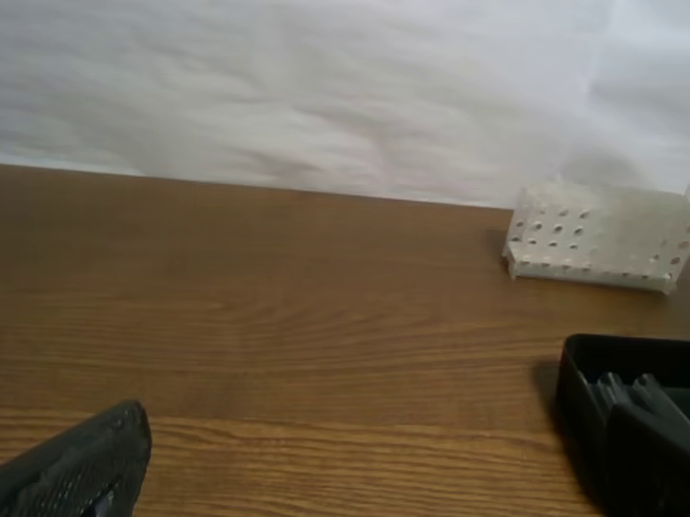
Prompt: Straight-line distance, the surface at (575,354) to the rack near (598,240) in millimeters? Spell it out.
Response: One hundred seventy-nine millimetres

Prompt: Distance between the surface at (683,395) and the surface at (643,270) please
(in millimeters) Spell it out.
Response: One hundred sixty-four millimetres

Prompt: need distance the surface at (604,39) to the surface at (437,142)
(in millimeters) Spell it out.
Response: Two hundred twenty-four millimetres

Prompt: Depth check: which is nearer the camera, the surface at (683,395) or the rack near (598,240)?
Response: The surface at (683,395)

